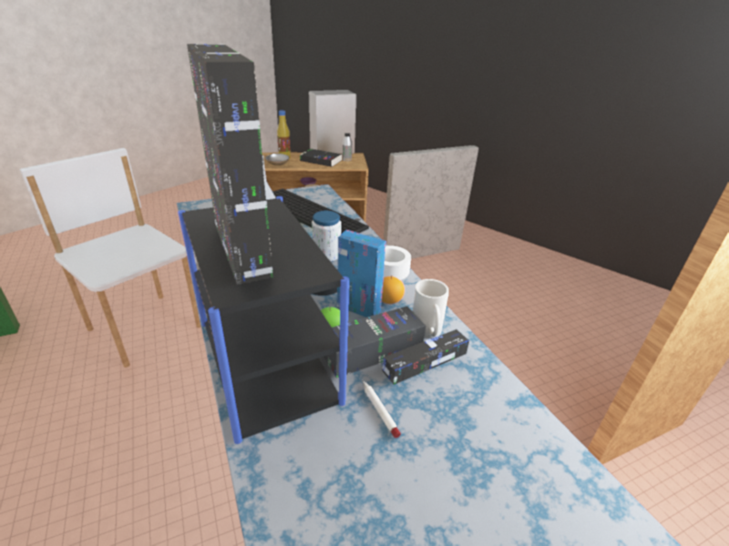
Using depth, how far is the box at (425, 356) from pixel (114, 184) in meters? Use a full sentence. The distance from the box at (425, 356) to pixel (114, 184) is 1.84 m.
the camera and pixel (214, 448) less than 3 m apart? Yes
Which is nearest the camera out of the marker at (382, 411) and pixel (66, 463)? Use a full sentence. In this photo, of the marker at (382, 411) and pixel (66, 463), the one closer to the camera is the marker at (382, 411).
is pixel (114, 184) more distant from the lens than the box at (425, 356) Yes
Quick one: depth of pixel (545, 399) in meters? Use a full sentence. Pixel (545, 399) has a depth from the camera of 1.93 m.
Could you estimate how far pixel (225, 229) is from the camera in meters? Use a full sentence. In camera coordinates, pixel (225, 229) has a depth of 0.62 m.
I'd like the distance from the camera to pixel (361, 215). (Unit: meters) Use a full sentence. Pixel (361, 215) is at a depth of 2.38 m.
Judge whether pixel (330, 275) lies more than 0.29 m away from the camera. Yes
